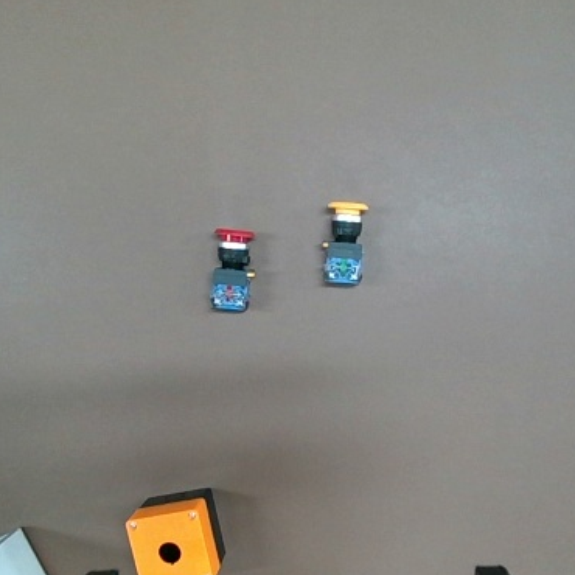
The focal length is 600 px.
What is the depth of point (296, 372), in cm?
61.6
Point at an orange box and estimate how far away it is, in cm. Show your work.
Location: (173, 532)
Edge pixels: (132, 551), (220, 533)
Size in pixels = √((220 - 132)² + (551 - 533)²) = 90 px
Real size ≈ 8.6 cm
Distance = focal length · real size / size in pixels = 600 · 8.6 / 90 = 57.3 cm
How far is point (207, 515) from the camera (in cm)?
59.9
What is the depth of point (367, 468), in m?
0.63
